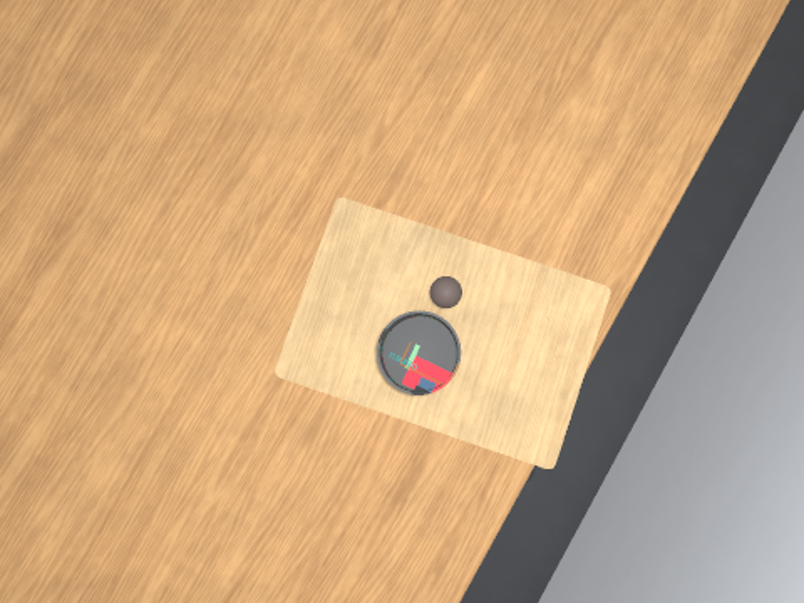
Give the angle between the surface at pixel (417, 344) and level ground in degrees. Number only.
0

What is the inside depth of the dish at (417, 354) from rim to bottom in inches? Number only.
1.6

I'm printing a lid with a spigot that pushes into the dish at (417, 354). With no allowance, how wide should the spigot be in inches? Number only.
4.0

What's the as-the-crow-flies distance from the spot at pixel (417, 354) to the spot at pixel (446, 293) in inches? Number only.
3.7

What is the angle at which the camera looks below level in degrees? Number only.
83

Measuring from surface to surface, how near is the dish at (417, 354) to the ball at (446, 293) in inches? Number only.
0.5

